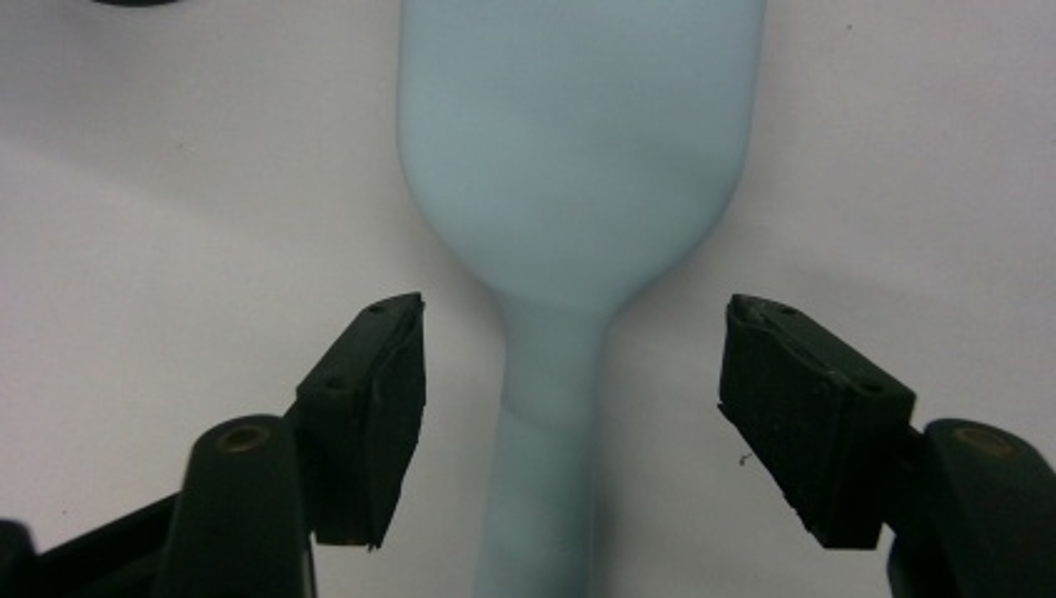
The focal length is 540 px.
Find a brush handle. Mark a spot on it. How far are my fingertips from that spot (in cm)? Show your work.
Where the fingertips would meet: pixel (569, 339), depth ≈ 11.2 cm
Brush handle: pixel (534, 566), depth ≈ 9.5 cm
Forward = object depth - fingertip depth = 9.5 - 11.2 = -1.7 cm
Right of the fingertips ≈ -0.8 cm
Down from the fingertips ≈ 3.9 cm
Distance = √(forward² + right² + down²) = √((-1.7)² + (-0.8)² + 3.9²) = 4.3 cm
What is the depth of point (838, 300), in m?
0.135
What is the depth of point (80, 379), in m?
0.142
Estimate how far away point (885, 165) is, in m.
0.135
